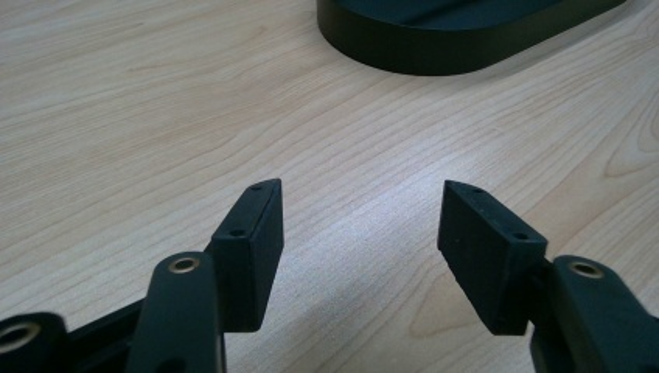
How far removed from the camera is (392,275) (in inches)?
5.29

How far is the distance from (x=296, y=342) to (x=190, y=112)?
13.9 centimetres

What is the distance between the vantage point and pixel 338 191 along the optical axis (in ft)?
0.521

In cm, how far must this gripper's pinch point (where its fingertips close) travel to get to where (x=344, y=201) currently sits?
4.2

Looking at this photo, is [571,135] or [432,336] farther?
[571,135]

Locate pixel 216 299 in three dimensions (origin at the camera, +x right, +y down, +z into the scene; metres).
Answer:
(-0.020, 0.020, 0.059)

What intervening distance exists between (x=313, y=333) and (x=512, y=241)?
80 millimetres

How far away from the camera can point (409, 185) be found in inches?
6.34

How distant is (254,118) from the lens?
188mm

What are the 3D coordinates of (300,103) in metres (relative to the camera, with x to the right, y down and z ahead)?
(-0.017, -0.049, 0.196)

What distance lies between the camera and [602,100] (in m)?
0.197

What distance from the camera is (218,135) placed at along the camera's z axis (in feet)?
0.593

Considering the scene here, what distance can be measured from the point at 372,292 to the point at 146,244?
0.316ft

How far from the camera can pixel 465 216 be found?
0.284 feet

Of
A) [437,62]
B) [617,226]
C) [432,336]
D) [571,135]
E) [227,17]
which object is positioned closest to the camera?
[432,336]

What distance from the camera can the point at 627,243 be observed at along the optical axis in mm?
142

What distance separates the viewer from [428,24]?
24.5cm

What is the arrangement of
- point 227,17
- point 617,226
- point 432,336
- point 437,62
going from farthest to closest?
1. point 227,17
2. point 437,62
3. point 617,226
4. point 432,336

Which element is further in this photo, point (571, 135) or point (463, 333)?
point (571, 135)

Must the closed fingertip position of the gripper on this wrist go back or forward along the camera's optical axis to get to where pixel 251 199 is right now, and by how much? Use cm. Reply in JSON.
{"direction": "back", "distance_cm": 2.4}

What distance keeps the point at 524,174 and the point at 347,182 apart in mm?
87

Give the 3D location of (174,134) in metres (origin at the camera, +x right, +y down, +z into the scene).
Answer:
(-0.084, -0.028, 0.182)

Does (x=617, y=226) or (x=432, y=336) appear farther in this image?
(x=617, y=226)

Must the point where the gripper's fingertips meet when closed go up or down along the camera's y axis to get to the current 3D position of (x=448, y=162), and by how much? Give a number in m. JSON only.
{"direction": "up", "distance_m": 0.020}

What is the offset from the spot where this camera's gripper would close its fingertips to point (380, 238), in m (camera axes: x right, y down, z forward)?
(0.012, 0.015, 0.031)

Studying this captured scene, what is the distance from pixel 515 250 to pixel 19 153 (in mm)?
228

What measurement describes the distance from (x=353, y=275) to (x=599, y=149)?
0.480 ft
